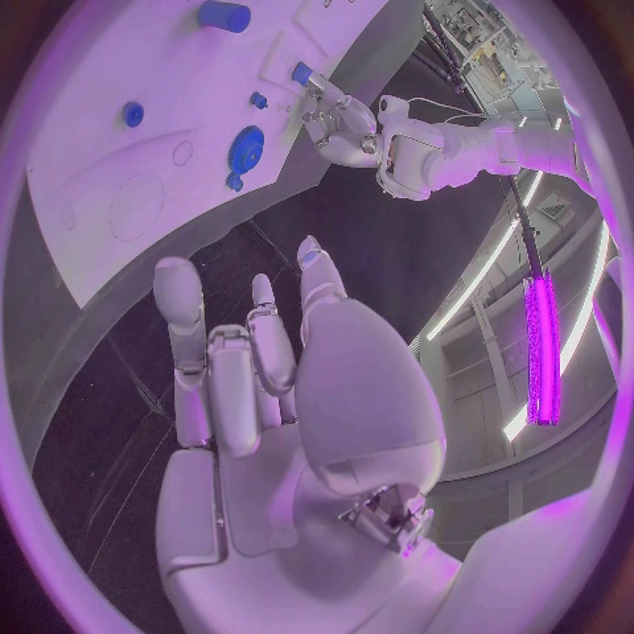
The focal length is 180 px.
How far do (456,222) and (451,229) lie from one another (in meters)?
0.05

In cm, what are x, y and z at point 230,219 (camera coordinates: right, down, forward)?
(-16.0, -15.4, 31.6)

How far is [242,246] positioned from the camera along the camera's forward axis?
0.89 m

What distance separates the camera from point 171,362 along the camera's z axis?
21.86 inches

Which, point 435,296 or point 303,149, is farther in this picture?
point 435,296

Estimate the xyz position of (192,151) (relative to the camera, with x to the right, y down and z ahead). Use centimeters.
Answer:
(-12.7, -14.2, 13.6)

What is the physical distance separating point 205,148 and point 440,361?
9.165 feet

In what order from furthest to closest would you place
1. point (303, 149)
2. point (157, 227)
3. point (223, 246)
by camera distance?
point (223, 246) → point (303, 149) → point (157, 227)

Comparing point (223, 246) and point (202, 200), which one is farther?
point (223, 246)

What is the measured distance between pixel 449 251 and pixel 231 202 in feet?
3.74

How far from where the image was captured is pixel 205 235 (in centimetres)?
27.1

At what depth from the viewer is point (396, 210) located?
83.4 cm

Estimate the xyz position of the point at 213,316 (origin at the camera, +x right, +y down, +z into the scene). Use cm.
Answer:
(-42.1, 0.0, 70.7)

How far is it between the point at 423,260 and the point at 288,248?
83.2 centimetres

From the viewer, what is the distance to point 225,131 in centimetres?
15.4

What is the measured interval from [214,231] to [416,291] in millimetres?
1146

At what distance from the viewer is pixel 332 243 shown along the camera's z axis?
3.312 feet

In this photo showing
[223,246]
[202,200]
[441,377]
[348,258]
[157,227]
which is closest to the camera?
[157,227]

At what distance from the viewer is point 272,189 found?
0.39 meters

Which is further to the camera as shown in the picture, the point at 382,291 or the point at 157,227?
the point at 382,291

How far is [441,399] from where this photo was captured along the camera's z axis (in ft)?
5.95

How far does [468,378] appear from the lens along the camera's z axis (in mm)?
1971

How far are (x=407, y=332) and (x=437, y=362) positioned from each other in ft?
4.32
